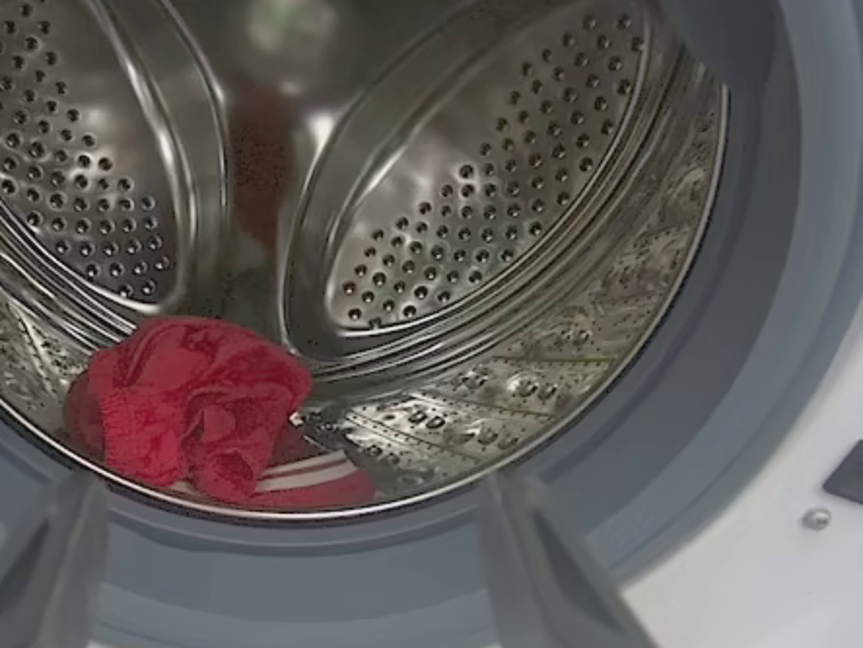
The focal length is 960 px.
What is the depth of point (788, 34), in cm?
25.3
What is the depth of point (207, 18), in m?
0.591
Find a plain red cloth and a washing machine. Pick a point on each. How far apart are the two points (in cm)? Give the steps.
Plain red cloth: at (181, 399), depth ≈ 50.2 cm
Washing machine: at (793, 143), depth ≈ 27.3 cm
Offset in the image plane ≈ 21.6 cm
Depth offset = 50.2 - 27.3 = 22.9 cm
Distance = √(offset in the image plane² + depth offset²) = √(21.6² + 22.9²) = 31.5 cm
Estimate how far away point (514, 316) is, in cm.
69.6
